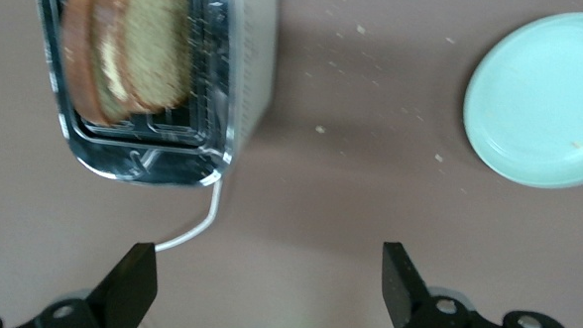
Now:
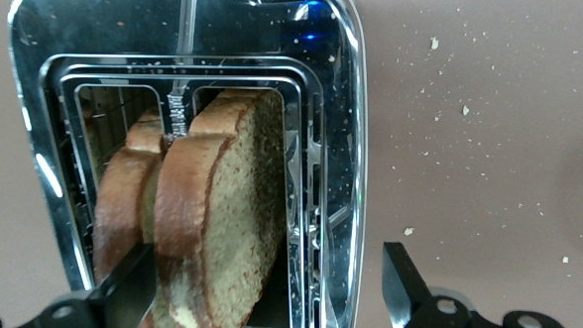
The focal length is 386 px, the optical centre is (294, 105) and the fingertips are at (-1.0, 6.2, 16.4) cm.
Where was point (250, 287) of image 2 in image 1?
[162, 88]
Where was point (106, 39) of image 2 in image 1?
out of view
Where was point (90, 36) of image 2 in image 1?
out of view
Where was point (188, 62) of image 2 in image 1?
out of view
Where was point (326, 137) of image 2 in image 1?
out of view
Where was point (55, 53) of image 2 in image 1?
out of view
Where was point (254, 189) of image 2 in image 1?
[170, 26]
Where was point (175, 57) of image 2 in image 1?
out of view
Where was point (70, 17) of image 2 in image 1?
out of view
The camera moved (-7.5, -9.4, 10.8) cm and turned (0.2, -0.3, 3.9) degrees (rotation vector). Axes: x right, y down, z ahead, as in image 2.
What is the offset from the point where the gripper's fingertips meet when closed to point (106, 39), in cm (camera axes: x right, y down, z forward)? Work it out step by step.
Same point in image 1: out of view, so can't triangulate
Depth by eye ≈ 14.6 cm
Right of the camera = (x - centre x) × depth / focal length = (106 - 294) × 14.6 / 386 = -7.1 cm
Down from the camera = (y - centre y) × depth / focal length = (39 - 105) × 14.6 / 386 = -2.5 cm
Offset = (right, down, depth) - fingertips = (-7.1, -2.5, 14.6) - (-1.0, 6.2, 16.4) = (-6.1, -8.7, -1.8) cm
Between the fingers? no
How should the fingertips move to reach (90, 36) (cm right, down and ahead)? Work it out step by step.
Same point in image 1: out of view, so can't triangulate
Depth by eye ≈ 14.6 cm
Right of the camera = (x - centre x) × depth / focal length = (90 - 294) × 14.6 / 386 = -7.7 cm
Down from the camera = (y - centre y) × depth / focal length = (36 - 105) × 14.6 / 386 = -2.6 cm
Offset = (right, down, depth) - fingertips = (-7.7, -2.6, 14.6) - (-1.0, 6.2, 16.4) = (-6.7, -8.8, -1.8) cm
Between the fingers? no
